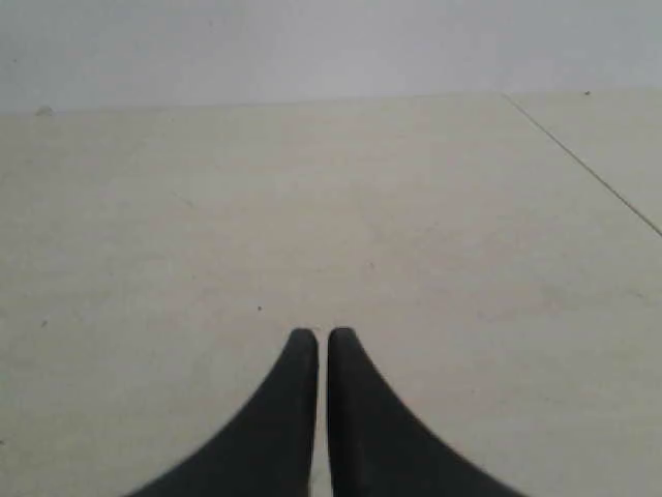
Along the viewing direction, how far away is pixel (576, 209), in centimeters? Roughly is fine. Pixel (576, 209) sits about 47 cm away.
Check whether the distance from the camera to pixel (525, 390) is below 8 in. nope
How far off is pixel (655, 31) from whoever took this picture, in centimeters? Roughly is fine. 67 cm.
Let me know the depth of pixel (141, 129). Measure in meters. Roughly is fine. That's 0.60 m.
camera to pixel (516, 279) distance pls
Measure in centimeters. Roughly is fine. About 39 cm from the camera.
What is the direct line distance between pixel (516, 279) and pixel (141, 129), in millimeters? Somewhere around 447 mm.
